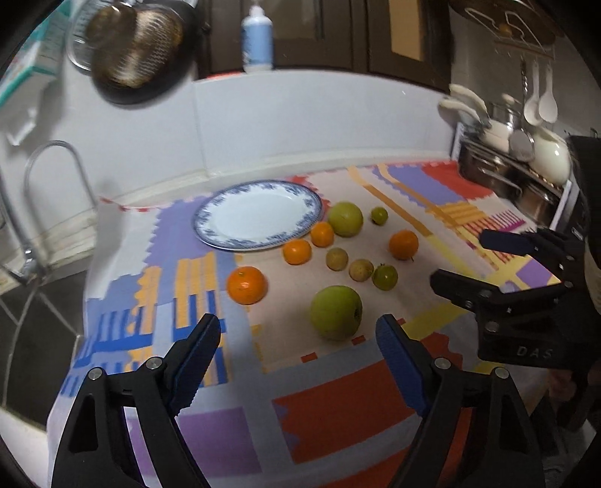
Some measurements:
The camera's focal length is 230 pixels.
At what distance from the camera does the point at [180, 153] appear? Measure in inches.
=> 15.2
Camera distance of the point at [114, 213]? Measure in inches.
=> 13.1
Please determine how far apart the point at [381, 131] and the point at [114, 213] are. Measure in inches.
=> 24.5
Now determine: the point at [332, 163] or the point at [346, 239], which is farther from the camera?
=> point at [332, 163]
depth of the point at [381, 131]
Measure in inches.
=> 19.2
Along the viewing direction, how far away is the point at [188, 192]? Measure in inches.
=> 16.8
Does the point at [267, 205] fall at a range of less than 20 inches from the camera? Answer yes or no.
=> Yes.
